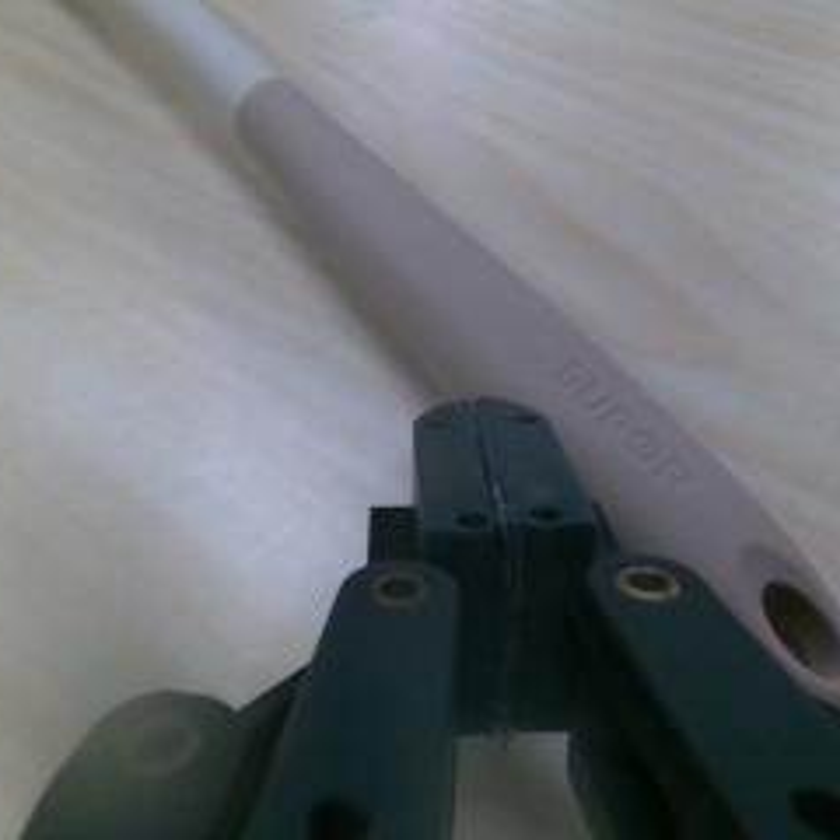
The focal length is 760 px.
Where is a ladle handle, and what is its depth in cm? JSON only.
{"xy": [491, 330], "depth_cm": 9.7}
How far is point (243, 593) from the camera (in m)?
0.109
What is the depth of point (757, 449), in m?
0.114
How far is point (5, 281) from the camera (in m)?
0.138
